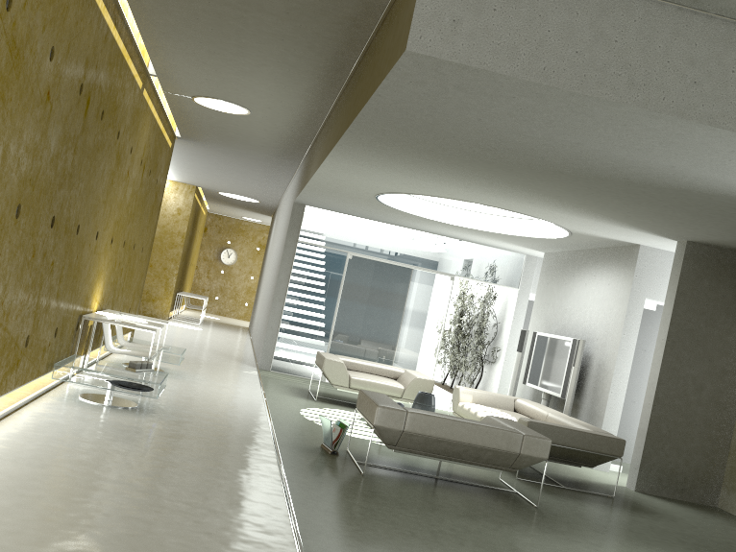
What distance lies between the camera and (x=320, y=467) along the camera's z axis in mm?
6700

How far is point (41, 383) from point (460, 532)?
384cm

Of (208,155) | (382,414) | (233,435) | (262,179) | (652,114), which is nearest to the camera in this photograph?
(652,114)

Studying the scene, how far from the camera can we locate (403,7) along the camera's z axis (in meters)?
5.08

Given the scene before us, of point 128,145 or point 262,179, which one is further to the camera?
point 262,179

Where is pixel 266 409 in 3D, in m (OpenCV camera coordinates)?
(-1.10, 1.45, 9.17)

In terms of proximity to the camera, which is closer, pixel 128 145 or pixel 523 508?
pixel 523 508

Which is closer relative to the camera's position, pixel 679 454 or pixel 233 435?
pixel 233 435

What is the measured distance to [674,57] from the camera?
189 inches

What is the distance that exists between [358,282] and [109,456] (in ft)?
27.2

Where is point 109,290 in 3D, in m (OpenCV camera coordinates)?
(-2.98, 0.17, 9.71)

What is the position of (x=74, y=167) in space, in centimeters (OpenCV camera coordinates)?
(-228, -84, 656)

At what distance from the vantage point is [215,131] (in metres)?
12.0

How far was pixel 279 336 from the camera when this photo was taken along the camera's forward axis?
1345cm

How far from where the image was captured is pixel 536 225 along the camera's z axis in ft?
37.8

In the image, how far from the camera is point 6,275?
5245mm

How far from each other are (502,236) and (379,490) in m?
6.60

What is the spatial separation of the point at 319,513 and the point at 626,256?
21.1ft

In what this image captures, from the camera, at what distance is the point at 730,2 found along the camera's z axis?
15.2 ft

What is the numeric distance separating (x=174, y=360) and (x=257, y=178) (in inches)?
264

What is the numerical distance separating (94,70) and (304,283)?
23.8 ft

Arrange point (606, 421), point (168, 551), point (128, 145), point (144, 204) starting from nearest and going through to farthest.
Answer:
point (168, 551) → point (128, 145) → point (606, 421) → point (144, 204)

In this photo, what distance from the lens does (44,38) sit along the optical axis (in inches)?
198
